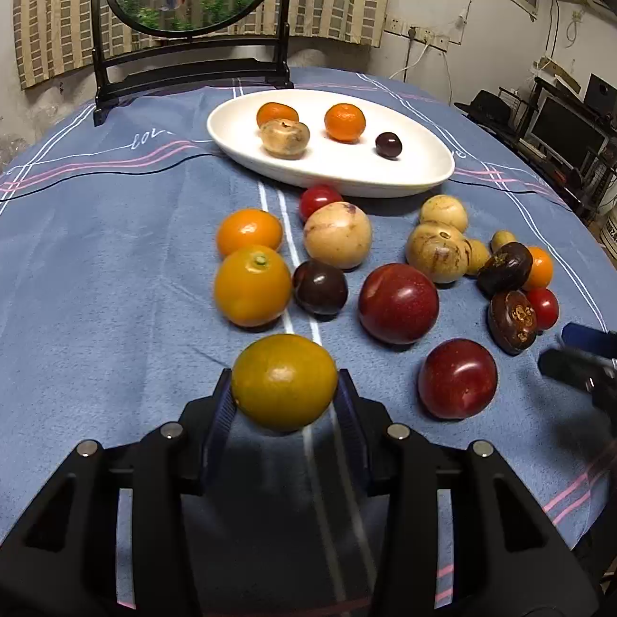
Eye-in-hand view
Question: Measuring x from the photo's centre, increasing to the right, is the black wooden stand at pixel column 189, row 71's horizontal error negative or positive?
Answer: negative

Question: If the robot shifts sideways to the camera's right, does it go away from or toward the white oval plate at pixel column 417, row 164?
Answer: toward

